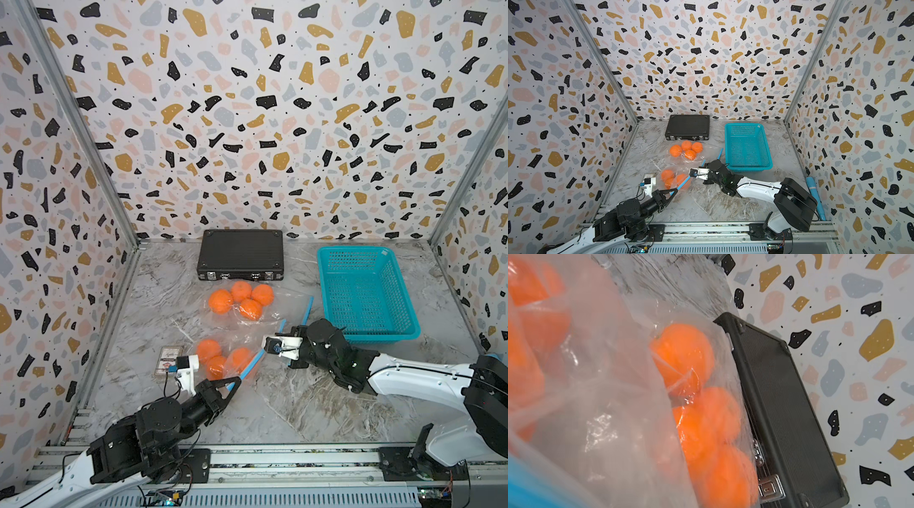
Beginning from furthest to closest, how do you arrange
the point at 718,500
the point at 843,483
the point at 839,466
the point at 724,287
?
the point at 724,287 → the point at 839,466 → the point at 843,483 → the point at 718,500

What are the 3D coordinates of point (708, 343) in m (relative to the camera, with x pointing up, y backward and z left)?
(0.037, -0.320, 0.006)

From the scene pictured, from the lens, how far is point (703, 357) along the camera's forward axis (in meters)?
0.301

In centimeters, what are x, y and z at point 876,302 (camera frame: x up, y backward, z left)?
(11.3, -55.5, -26.3)

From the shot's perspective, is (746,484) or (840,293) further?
(840,293)

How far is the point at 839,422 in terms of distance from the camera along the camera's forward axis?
55.5 cm

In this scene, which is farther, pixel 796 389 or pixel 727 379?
pixel 796 389

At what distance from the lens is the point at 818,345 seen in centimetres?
59.6

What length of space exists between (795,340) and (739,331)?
8.78 inches

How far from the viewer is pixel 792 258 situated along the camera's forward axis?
65.0cm

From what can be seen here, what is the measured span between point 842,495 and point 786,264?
43.2 centimetres

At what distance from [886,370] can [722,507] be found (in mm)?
394

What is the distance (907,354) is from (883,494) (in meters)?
0.211

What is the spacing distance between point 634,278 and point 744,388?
21.4 centimetres

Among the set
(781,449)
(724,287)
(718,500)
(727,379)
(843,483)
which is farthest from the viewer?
(724,287)

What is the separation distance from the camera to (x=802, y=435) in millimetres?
452

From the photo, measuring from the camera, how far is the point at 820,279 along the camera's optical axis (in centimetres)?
61.1

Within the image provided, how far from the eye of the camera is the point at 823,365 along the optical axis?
58.6cm

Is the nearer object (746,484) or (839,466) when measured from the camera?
(746,484)

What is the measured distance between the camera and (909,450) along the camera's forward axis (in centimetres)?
49.7

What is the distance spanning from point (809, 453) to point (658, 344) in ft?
0.932

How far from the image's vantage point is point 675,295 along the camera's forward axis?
47.8 cm

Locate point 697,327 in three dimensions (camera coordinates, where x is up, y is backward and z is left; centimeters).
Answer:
(5.5, -33.2, 1.9)
